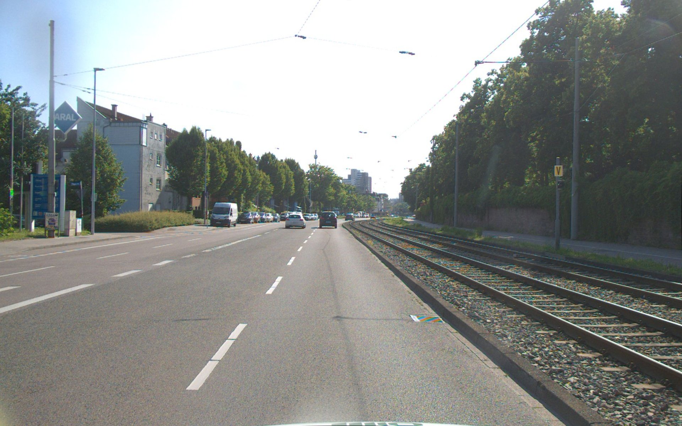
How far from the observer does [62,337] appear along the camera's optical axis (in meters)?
7.01

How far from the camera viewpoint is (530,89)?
43675 mm

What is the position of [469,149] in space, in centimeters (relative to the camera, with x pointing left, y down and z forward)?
(-1336, -622, 6246)

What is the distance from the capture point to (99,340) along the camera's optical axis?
22.3 feet

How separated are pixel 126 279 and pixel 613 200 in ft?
75.5

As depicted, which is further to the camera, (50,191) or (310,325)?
(50,191)

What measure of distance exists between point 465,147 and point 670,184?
41771 mm

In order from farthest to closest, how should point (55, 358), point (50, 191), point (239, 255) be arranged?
point (50, 191)
point (239, 255)
point (55, 358)

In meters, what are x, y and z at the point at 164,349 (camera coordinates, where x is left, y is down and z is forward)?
(2.02, 1.48, 6.36)

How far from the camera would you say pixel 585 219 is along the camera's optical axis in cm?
3084

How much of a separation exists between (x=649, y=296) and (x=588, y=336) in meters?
4.76

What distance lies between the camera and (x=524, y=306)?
9696mm

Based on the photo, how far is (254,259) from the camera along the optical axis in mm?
18476

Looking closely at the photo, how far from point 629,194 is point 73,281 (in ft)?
76.1

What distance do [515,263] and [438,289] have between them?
865cm

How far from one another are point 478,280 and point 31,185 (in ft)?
108

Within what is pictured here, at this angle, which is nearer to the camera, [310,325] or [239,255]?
[310,325]

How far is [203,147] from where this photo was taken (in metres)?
65.3

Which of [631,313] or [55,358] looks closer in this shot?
[55,358]

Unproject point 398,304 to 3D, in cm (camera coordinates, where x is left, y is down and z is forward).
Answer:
(-89, 156, 993)

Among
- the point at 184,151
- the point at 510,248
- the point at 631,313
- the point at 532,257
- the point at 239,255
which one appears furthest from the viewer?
the point at 184,151

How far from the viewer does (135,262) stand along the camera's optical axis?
17.4 metres

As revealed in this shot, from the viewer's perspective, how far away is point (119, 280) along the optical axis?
12442 millimetres
